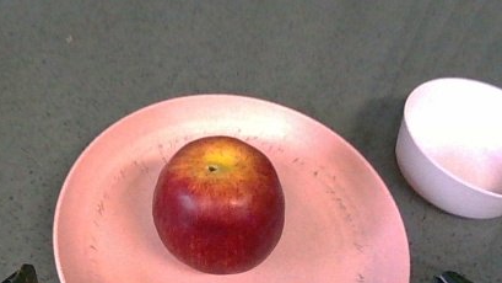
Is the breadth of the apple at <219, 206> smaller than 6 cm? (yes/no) No
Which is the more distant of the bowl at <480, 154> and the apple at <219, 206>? Measured from the camera, the farther of the bowl at <480, 154> and the apple at <219, 206> is the bowl.
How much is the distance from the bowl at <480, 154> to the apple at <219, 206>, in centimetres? Straight-line distance, the bowl at <480, 154> to the apple at <219, 206>: 25.9 cm.
